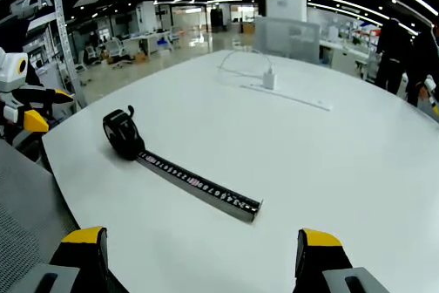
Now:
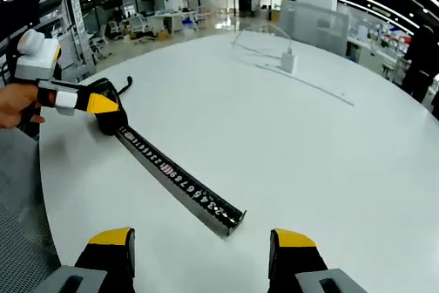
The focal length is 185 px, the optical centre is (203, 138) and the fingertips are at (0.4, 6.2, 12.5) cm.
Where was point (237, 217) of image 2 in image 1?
[256, 206]
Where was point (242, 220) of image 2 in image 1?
[259, 209]
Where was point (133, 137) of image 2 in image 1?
[155, 160]
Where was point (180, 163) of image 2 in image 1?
[201, 176]
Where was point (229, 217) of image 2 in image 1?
[251, 207]
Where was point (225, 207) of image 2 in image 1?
[246, 201]
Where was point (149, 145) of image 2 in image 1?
[172, 164]
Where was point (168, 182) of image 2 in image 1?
[198, 192]
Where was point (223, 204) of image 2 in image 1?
[244, 199]
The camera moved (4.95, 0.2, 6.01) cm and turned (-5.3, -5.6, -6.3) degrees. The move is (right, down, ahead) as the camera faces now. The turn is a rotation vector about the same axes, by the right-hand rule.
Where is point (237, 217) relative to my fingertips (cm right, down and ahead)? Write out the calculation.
Same point in image 1: (256, 206)
Lens distortion: too large to triangulate
Depth ≈ 16.1 cm
Right of the camera ≈ 3.2 cm
Down from the camera ≈ 7.4 cm
Offset = (right, down, depth) − fingertips = (3.2, 7.4, 16.1) − (0.4, 6.2, 12.5) = (2.8, 1.2, 3.6) cm
Between the fingers? no
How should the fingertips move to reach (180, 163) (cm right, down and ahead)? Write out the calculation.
Same point in image 1: (201, 176)
Lens distortion: small
With the camera's turn undone = (201, 176) rotated by (5.3, 5.6, 6.3) degrees = (216, 159)
Disparity in x = 216 − 180 = 36 px
Pixels from centre = 216 − 203 = 13 px
Depth = (focal length × move right − pixels from centre × move ahead) / disparity = (185 × 4.95 − 13 × 6.01) / 36 = (915.75 − 78.13) / 36 = 837.62 / 36 = 23.3 cm
Right of the camera = (x − centre x) × depth / focal length = (180 − 203) × 23.3 / 185 = -2.9 cm
Down from the camera = (y − centre y) × depth / focal length = (163 − 138) × 23.3 / 185 = 3.1 cm
Offset = (right, down, depth) − fingertips = (-2.9, 3.1, 23.3) − (0.4, 6.2, 12.5) = (-3.3, -3.1, 10.8) cm
Between the fingers? no
